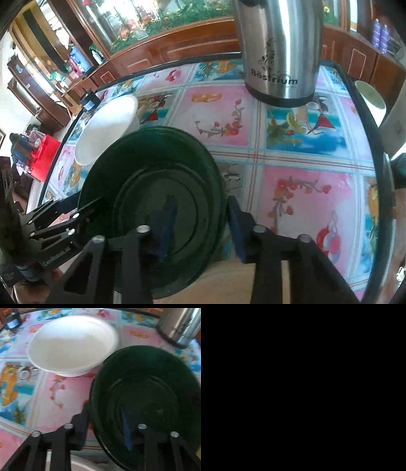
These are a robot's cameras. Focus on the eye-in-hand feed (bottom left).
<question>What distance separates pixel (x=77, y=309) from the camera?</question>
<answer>about 286 mm</answer>
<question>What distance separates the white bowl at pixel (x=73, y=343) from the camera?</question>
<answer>about 206 mm</answer>
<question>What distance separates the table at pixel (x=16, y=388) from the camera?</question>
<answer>about 167 mm</answer>
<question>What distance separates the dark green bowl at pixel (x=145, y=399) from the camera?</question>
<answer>about 170 mm</answer>
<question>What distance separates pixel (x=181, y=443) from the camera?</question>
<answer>about 53 mm</answer>
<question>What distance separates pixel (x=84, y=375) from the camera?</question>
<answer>about 185 mm</answer>
